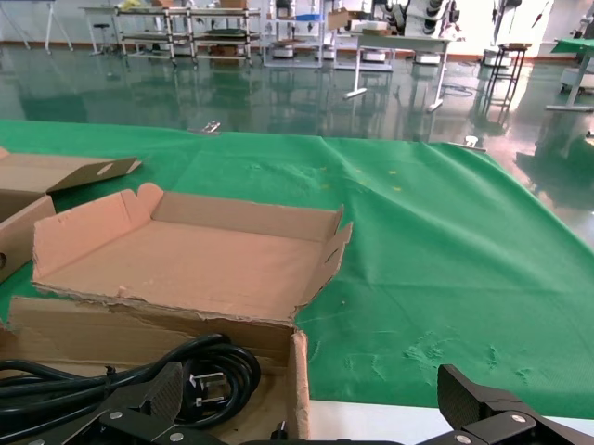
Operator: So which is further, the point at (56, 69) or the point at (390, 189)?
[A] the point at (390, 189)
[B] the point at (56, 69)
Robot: [B] the point at (56, 69)
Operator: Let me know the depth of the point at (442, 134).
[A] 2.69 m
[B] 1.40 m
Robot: [A] 2.69 m
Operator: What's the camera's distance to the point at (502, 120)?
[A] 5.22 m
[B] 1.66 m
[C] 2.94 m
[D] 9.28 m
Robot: [C] 2.94 m
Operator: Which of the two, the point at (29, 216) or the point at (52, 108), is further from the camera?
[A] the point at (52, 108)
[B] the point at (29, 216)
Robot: [A] the point at (52, 108)
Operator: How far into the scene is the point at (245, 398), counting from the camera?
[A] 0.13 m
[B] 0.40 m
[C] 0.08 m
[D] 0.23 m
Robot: [D] 0.23 m
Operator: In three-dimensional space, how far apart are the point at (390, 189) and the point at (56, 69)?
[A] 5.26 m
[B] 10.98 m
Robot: [A] 5.26 m
